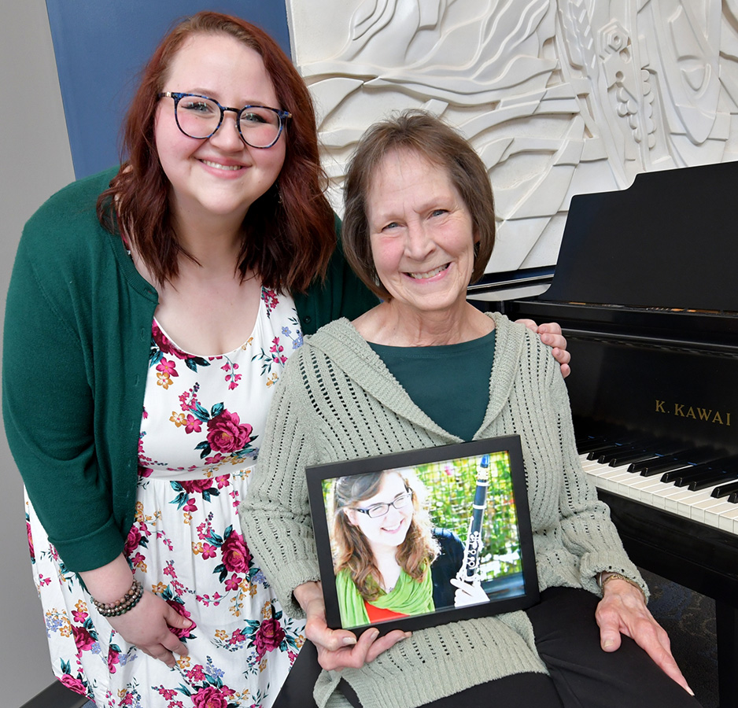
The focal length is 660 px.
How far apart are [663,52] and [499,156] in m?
1.44

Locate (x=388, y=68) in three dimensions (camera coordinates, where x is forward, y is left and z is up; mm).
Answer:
(2721, -80, 1178)

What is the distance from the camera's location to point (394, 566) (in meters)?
1.08

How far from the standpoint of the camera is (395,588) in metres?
1.08

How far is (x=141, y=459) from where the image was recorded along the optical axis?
53.7 inches

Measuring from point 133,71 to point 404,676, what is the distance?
215 cm

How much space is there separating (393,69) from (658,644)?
237 centimetres

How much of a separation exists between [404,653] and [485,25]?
2.81m

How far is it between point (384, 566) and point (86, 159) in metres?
1.98

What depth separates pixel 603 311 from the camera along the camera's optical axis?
189 cm

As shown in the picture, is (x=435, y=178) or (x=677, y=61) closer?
(x=435, y=178)

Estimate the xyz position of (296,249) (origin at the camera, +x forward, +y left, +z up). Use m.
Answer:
(1.46, 0.16, 0.23)

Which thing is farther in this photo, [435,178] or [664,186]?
[664,186]

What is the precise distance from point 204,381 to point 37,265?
38 cm

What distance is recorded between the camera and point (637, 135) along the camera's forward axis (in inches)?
143

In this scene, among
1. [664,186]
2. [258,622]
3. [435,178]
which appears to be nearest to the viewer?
[435,178]

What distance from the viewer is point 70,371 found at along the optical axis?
1252mm

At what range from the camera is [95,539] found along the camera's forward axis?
51.5 inches

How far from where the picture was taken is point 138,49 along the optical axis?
237cm

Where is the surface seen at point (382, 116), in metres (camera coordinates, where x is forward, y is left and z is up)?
(2.76, -0.06, 0.99)

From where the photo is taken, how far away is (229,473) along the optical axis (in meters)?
1.44

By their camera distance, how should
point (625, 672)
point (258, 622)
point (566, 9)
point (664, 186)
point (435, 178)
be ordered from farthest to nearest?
point (566, 9) → point (664, 186) → point (258, 622) → point (435, 178) → point (625, 672)

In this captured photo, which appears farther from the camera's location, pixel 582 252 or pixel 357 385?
pixel 582 252
